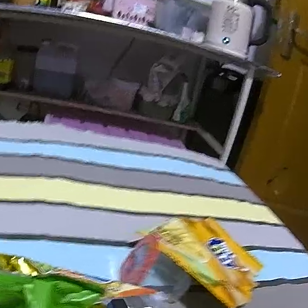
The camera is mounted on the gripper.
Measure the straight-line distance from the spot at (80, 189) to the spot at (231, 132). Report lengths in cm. ~83.0 cm
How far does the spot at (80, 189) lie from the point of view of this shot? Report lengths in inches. Looks like 12.7 in.
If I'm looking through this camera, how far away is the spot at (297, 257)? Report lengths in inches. It's roughly 13.8 in from the lens.
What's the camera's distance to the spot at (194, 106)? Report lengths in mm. Close to 1397 mm.
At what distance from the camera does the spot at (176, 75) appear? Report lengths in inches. About 50.1 in from the camera.
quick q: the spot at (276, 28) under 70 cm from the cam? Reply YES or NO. NO
